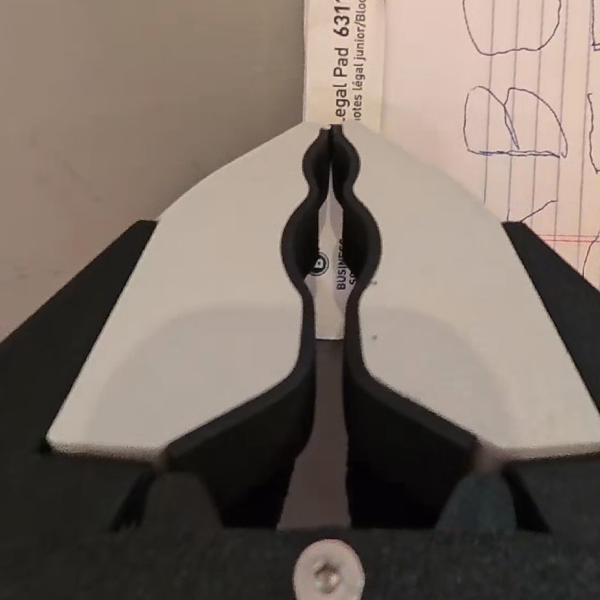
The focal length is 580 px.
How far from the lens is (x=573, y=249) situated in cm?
15.3

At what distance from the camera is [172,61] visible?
14.0cm

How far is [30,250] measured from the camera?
0.15m

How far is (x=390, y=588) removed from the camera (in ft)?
0.18

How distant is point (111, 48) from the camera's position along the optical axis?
0.455ft

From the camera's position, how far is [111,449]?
0.07 m

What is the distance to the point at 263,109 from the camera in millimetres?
143

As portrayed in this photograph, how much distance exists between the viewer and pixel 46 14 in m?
0.14

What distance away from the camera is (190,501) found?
64 mm
